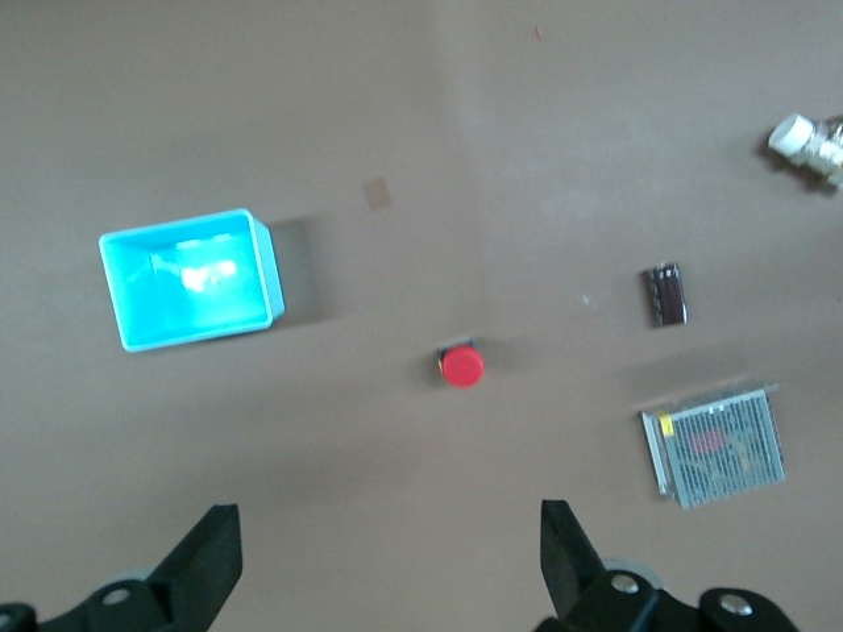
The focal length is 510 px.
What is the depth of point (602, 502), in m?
0.561
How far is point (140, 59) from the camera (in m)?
0.522
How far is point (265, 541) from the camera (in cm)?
56.8
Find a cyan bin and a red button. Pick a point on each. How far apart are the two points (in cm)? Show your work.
Cyan bin: pixel (191, 278), depth ≈ 54.2 cm
Red button: pixel (461, 366), depth ≈ 47.3 cm
Gap across the image ≈ 29.6 cm
Depth gap = 54.2 − 47.3 = 6.9 cm
Total distance = √(gap across the image² + depth gap²) = √(29.6² + 6.9²) = 30.4 cm
